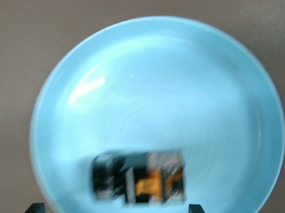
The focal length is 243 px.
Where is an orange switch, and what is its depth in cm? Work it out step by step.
Location: (140, 177)
Endpoints: (90, 179), (183, 176)
Apparent span = √((183 − 90)² + (179 − 176)²) = 93 px
Actual span ≈ 6.6 cm
Distance from the camera = focal length × actual span / apparent span = 243 × 6.6 / 93 = 17.2 cm
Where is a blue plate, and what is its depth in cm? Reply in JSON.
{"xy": [180, 73], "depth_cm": 18.1}
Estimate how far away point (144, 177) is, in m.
0.167
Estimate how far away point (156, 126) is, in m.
0.191
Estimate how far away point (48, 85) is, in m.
0.177
